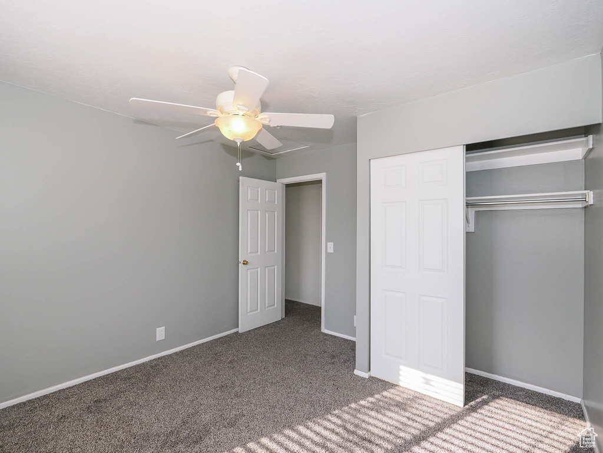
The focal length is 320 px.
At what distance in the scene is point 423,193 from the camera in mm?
2598

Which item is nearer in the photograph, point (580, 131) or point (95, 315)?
point (580, 131)

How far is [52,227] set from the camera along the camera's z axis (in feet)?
8.39

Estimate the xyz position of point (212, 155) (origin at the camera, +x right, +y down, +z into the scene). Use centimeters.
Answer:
(-108, -86, 381)

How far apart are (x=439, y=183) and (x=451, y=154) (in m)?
0.24

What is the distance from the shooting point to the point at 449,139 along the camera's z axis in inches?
96.3

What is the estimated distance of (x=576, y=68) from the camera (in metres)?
1.97

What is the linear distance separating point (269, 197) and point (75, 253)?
7.81ft

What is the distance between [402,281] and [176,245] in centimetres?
236

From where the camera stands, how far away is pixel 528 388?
8.62 feet

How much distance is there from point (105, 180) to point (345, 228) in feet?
8.70

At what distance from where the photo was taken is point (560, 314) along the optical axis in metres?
2.47

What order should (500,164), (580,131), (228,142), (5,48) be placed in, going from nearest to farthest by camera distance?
(5,48) < (580,131) < (500,164) < (228,142)

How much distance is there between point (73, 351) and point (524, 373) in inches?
151

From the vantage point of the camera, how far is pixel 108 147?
2906 millimetres

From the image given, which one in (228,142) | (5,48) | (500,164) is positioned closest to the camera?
(5,48)

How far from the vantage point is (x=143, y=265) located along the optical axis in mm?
3160

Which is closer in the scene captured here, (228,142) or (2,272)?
(2,272)

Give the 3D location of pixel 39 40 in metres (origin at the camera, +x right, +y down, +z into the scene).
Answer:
(-1.50, -1.06, 1.80)

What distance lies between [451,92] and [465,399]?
2404mm

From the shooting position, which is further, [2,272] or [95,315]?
[95,315]

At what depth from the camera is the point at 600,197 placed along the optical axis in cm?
188

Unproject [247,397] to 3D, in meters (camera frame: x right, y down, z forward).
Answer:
(-0.43, 1.36, 2.51)
